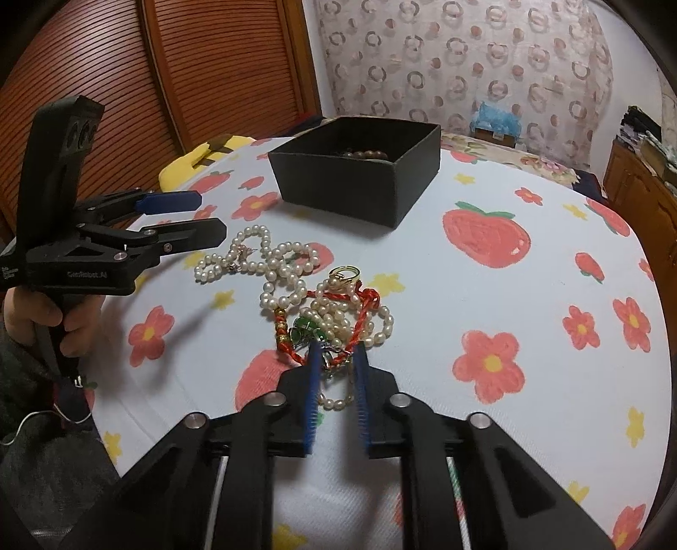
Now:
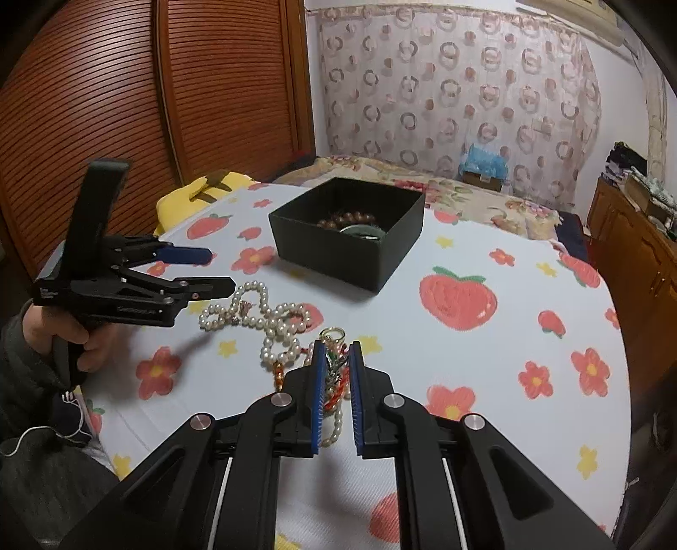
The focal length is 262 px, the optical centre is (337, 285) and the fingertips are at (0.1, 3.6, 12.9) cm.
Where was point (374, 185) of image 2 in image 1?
[383, 120]
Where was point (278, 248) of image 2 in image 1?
[281, 190]
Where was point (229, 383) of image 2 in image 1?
[225, 339]
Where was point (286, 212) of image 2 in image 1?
[287, 150]
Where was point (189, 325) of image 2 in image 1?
[184, 280]
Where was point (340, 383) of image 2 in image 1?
[354, 331]
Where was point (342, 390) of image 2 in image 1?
[357, 338]
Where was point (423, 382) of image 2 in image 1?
[457, 327]
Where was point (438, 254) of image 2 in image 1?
[460, 191]
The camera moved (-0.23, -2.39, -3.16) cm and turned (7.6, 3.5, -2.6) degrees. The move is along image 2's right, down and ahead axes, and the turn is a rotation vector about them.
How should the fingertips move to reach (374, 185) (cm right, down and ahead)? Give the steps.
In image 1: (383, 120)
Lens distortion: too large to triangulate
Estimated depth ≈ 30.6 cm
Right of the camera ≈ 4.6 cm
Down from the camera ≈ -12.5 cm
Offset = (right, down, depth) - fingertips = (4.6, -12.5, 30.6) - (0.1, 3.6, 12.9) = (4.5, -16.1, 17.7) cm
Is that point where the fingertips would close? no
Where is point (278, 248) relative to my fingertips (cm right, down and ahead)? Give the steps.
In image 1: (281, 190)
Lens distortion: too large to triangulate
Estimated depth ≈ 28.7 cm
Right of the camera ≈ -6.6 cm
Down from the camera ≈ -4.2 cm
Offset = (right, down, depth) - fingertips = (-6.6, -4.2, 28.7) - (0.1, 3.6, 12.9) = (-6.7, -7.8, 15.8) cm
Is that point where the fingertips would close? no
